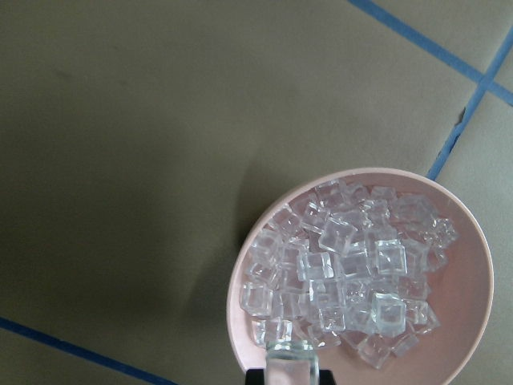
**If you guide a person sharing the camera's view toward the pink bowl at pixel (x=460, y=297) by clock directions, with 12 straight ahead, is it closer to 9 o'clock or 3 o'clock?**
3 o'clock

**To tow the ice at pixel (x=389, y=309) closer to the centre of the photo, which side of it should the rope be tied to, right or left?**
left

